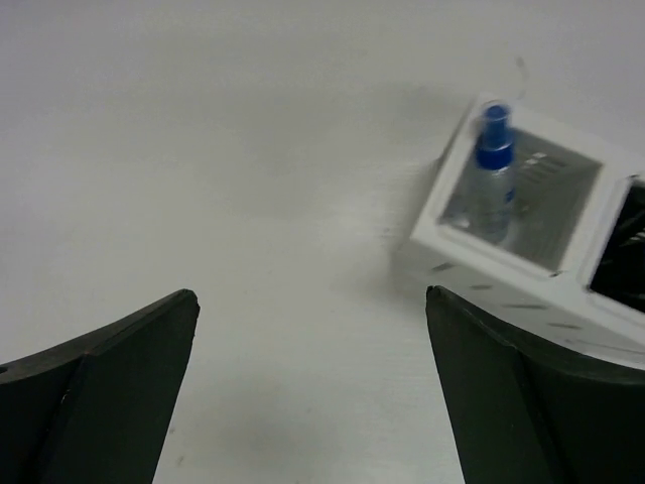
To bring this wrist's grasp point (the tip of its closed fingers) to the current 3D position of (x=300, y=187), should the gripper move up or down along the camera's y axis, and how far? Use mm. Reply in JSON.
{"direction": "up", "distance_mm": 74}

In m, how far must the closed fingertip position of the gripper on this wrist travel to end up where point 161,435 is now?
0.065

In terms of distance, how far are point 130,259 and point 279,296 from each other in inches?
6.02

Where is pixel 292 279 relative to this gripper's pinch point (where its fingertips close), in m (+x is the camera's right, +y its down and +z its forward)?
(-0.024, 0.013, 0.221)

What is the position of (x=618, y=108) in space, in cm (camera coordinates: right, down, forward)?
(27.1, -12.6, 36.3)

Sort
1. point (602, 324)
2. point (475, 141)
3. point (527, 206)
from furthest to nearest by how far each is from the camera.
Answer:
point (527, 206)
point (475, 141)
point (602, 324)

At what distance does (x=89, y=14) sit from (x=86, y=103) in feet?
0.338

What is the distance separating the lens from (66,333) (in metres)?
0.383

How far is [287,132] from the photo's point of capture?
0.389 meters

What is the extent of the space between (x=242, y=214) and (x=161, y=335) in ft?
0.896

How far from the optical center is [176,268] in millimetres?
382

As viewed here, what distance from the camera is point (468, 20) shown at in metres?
0.388

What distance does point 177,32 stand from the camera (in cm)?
41.6

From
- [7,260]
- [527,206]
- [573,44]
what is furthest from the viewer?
[7,260]

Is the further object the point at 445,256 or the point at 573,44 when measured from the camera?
the point at 573,44

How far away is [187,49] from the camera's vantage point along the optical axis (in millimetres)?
412

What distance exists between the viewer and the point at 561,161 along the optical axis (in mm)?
245

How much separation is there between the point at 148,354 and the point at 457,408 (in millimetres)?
89

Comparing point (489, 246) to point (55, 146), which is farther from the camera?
point (55, 146)

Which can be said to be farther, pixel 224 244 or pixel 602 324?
pixel 224 244

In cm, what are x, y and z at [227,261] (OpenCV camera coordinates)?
(-9.2, 1.6, 37.8)

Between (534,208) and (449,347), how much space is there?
21.7cm

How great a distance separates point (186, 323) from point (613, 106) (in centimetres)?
41.7

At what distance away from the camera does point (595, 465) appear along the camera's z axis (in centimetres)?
6.0

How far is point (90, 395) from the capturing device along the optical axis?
0.270 ft

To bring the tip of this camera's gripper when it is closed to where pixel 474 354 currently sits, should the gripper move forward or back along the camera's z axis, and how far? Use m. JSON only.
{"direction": "back", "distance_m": 0.047}

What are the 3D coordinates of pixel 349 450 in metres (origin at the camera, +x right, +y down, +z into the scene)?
(0.022, 0.180, 0.346)
